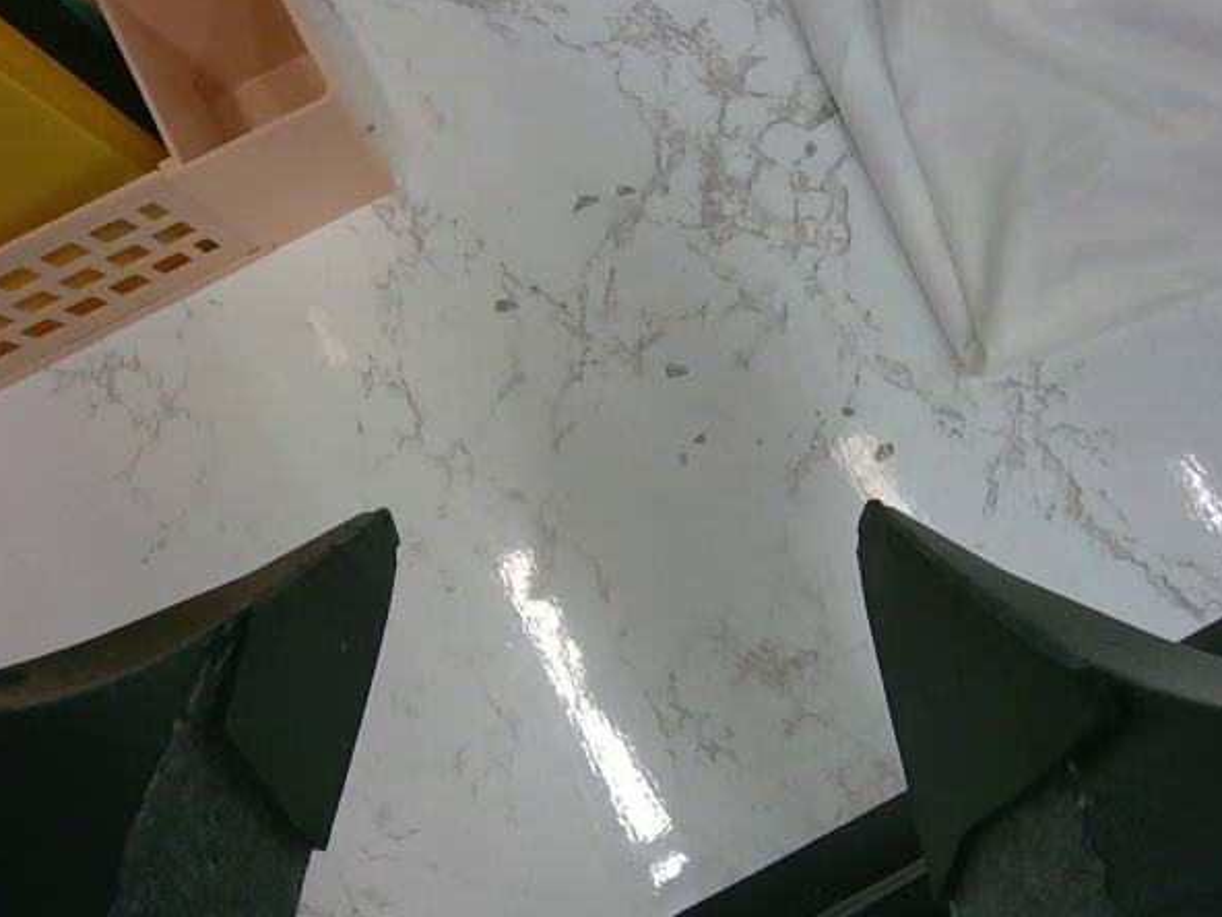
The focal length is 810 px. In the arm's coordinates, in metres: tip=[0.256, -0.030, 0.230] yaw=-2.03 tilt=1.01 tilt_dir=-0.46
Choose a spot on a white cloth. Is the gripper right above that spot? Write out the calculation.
White cloth: pixel (1057, 91)
Going straight down, the gripper lands at: (632, 527)
Gap right in the picture ≈ 0.197 m
Gap up in the picture ≈ 0.195 m
Picture right, in the arm's axes = (cos(yaw), sin(yaw)) = (cos(-2.03), sin(-2.03)) = (-0.443, -0.896)
Picture up, in the arm's axes = (-sin(yaw), cos(yaw)) = (0.896, -0.443)
Move = gap right × picture right + gap up × picture up = 0.197 × (-0.443, -0.896) + 0.195 × (0.896, -0.443) = (0.087, -0.263) m
Target = tip + move = (0.256, -0.030) + (0.087, -0.263) = (0.343, -0.293) m
Distance to move = √(0.087² + (-0.263)²) = 0.277 m
Lined up (within 0.02 m)? 0.277 ≥ 0.02, so no
